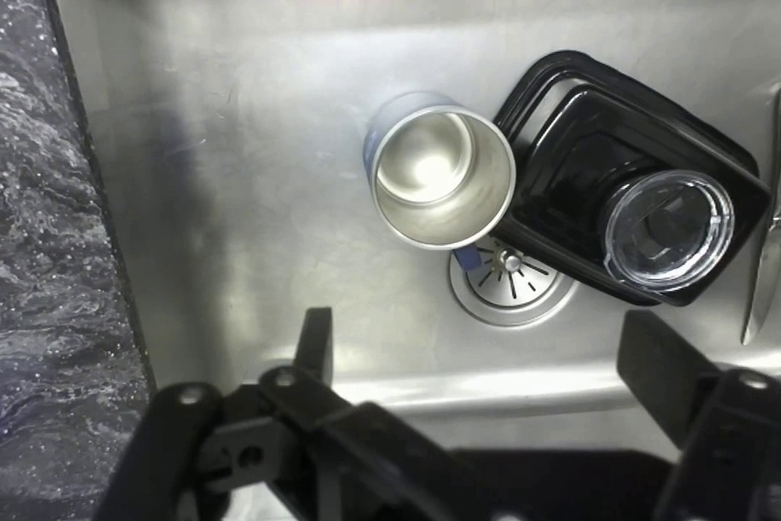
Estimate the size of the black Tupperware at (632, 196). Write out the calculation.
Real size ≈ 20.4 cm
Endpoints: (495, 118), (734, 255)
Size in the image = √((734 - 495)² + (255 - 118)²) = 275 px
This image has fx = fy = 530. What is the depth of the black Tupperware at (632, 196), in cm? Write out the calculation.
Depth = focal length × real size / size in the image = 530 × 20.4 / 275 = 39.3 cm
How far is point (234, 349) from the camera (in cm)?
46.6
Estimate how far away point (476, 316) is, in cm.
47.5
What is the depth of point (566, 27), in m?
0.382
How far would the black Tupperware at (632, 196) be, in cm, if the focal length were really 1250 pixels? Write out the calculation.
Depth = focal length × real size / size in the image = 1250 × 20.4 / 275 = 92.7 cm
